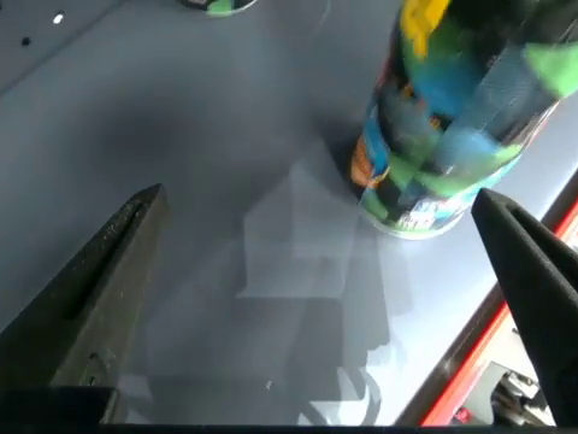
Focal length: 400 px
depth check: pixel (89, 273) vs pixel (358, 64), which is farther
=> The farther one is pixel (358, 64).
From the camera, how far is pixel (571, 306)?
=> Roughly 8.0 cm.
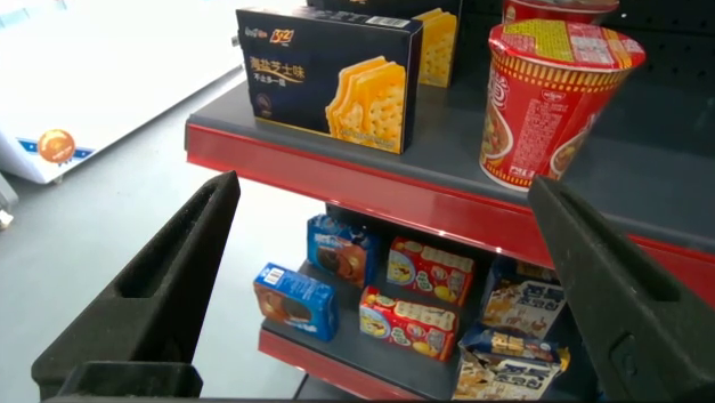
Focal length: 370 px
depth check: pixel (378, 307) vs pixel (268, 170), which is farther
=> The farther one is pixel (378, 307).
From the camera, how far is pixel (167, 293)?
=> Roughly 8.0 cm.
